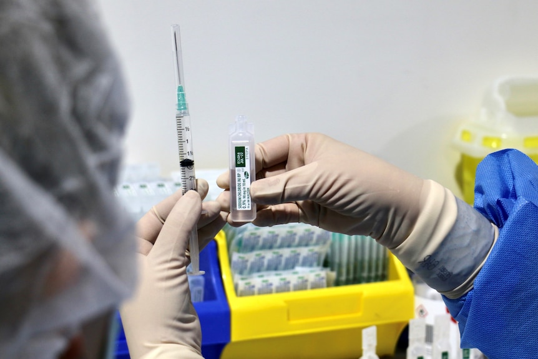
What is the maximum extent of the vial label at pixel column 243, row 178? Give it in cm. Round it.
4 centimetres.

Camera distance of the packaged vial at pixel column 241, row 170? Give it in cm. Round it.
48 centimetres.

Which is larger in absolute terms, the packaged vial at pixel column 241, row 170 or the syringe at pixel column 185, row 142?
The syringe.

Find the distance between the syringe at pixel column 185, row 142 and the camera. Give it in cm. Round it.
49 centimetres.

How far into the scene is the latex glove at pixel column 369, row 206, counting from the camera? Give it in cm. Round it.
48 centimetres.

